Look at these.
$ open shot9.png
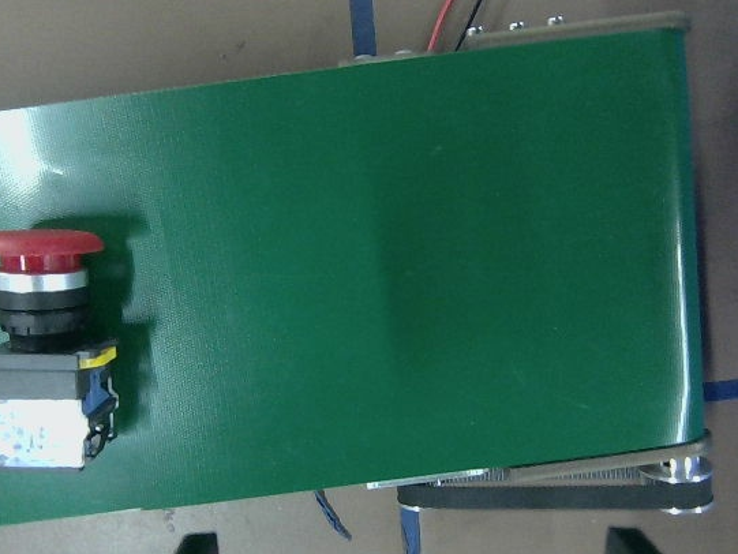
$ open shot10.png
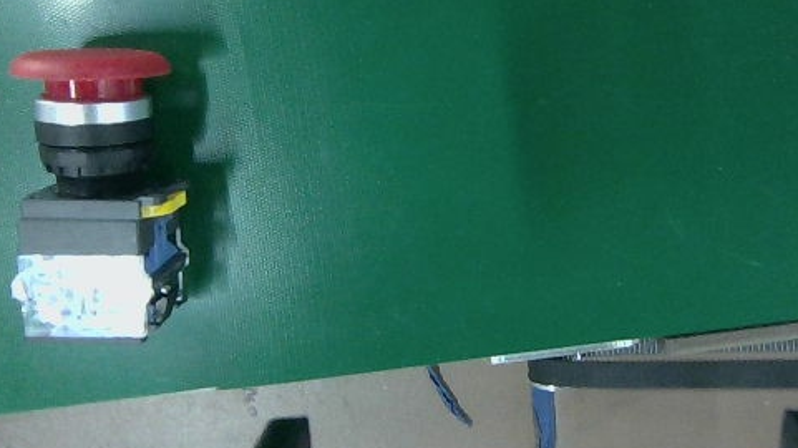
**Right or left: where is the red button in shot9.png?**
left

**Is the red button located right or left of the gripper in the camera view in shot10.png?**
left

